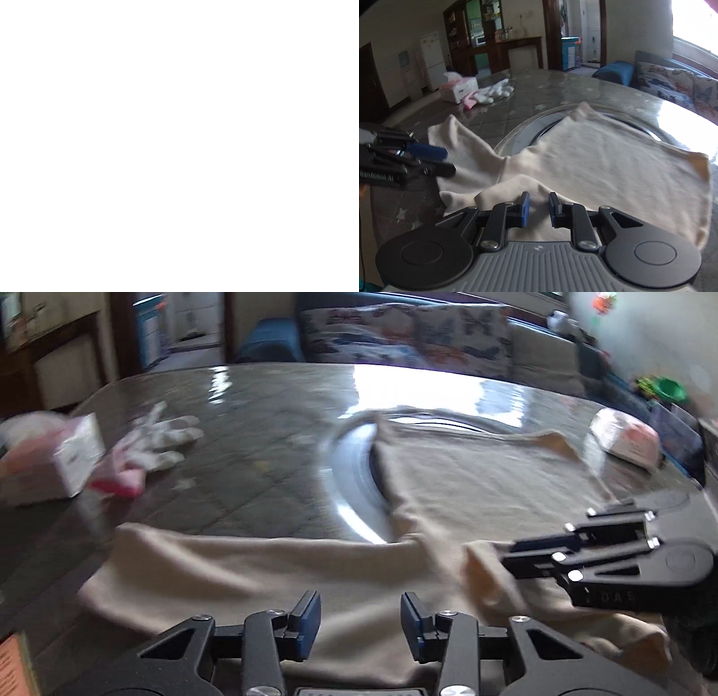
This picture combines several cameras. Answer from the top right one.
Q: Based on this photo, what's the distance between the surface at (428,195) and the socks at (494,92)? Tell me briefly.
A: The distance is about 13 inches.
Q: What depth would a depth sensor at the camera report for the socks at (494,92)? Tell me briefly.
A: Roughly 16 inches.
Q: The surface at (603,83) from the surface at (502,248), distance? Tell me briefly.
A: They're about 21 inches apart.
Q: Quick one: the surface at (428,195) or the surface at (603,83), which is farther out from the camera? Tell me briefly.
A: Looks like the surface at (603,83).
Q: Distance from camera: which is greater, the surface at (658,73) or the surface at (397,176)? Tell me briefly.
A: That's the surface at (658,73).
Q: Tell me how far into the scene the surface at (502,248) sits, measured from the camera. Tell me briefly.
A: Depth: 2 inches.
